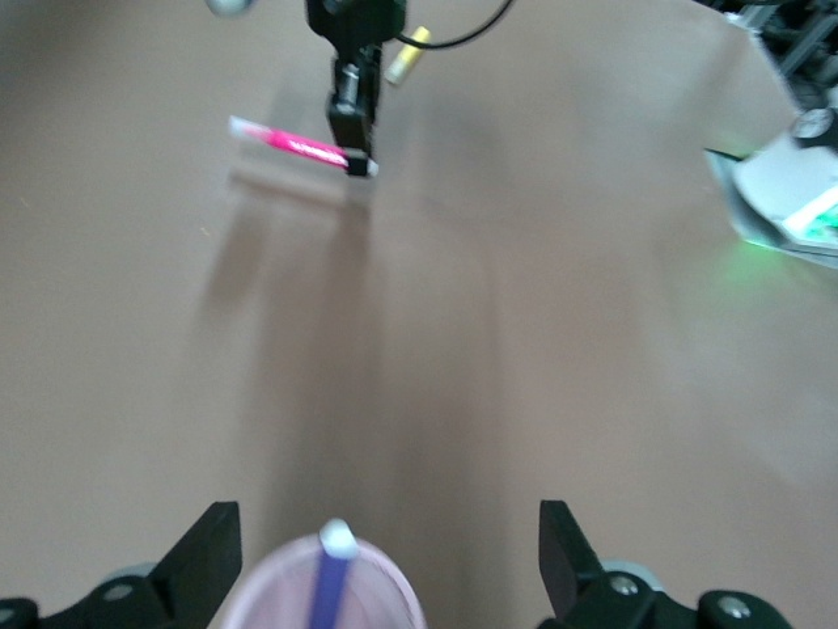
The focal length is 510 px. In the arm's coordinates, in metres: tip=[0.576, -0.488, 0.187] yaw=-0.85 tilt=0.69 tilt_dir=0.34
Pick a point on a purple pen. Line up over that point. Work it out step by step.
Purple pen: pixel (338, 543)
Spot straight below the gripper: (347, 548)
Error right in the image: about -0.004 m
Error up in the image: about 0.003 m
Image right, in the arm's axes = (cos(yaw), sin(yaw)) = (cos(-0.85), sin(-0.85)) = (0.660, -0.751)
Image up, in the arm's axes = (-sin(yaw), cos(yaw)) = (0.751, 0.660)
Move = error right * image right + error up * image up = -0.004 * (0.660, -0.751) + 0.003 * (0.751, 0.660) = (0.000, 0.005) m
New position = tip + move = (0.576, -0.488) + (0.000, 0.005) = (0.576, -0.483) m
Distance to move = sqrt(0.000^2 + 0.005^2) = 0.005 m
Lined up to begin with (within 0.02 m)? 0.005 < 0.02, so yes
